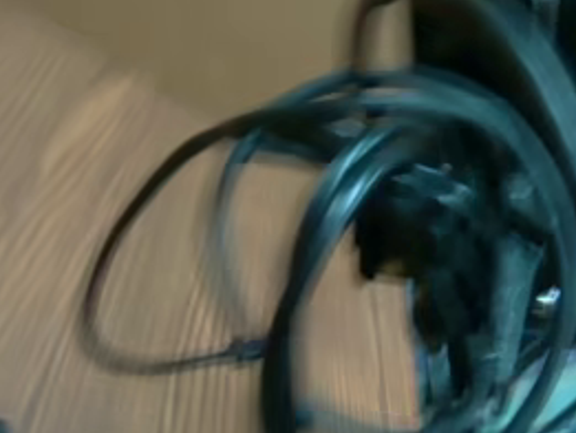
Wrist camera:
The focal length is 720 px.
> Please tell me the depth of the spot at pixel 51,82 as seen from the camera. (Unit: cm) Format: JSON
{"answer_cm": 77.6}
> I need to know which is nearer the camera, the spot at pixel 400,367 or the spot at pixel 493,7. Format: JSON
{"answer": "spot at pixel 493,7"}
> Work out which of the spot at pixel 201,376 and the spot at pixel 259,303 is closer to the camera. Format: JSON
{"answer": "spot at pixel 201,376"}
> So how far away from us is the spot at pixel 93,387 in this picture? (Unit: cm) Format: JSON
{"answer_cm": 54.2}
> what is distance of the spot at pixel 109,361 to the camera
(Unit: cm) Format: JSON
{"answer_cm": 56.6}
